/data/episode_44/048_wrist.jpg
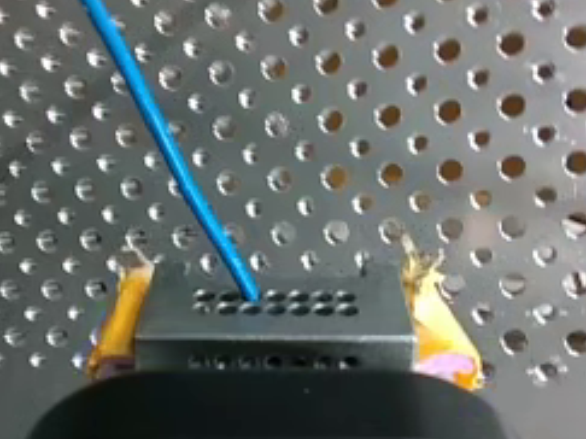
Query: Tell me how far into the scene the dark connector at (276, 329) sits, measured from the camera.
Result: 10.6 centimeters
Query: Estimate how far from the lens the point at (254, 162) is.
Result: 27.1 centimeters
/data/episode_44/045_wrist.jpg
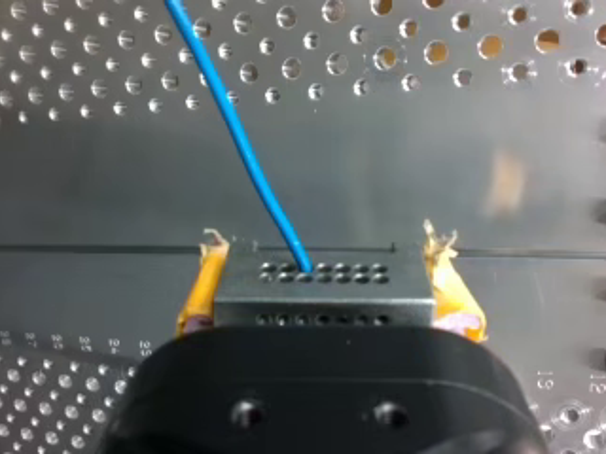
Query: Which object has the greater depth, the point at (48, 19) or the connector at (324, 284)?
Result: the point at (48, 19)
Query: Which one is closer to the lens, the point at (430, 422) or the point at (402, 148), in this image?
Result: the point at (430, 422)
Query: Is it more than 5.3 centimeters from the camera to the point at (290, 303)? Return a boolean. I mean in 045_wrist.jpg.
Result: true
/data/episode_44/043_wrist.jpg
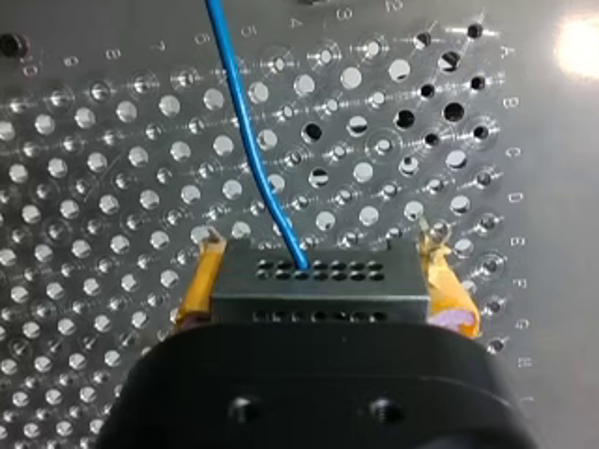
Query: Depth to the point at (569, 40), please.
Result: 23.8 centimeters
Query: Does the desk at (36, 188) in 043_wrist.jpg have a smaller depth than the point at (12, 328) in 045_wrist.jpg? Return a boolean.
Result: true
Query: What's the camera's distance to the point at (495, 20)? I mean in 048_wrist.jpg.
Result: 24.8 centimeters
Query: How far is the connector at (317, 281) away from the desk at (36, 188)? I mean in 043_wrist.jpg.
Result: 21.2 centimeters
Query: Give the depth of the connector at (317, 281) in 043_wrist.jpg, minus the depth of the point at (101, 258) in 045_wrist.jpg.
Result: -19.5 centimeters
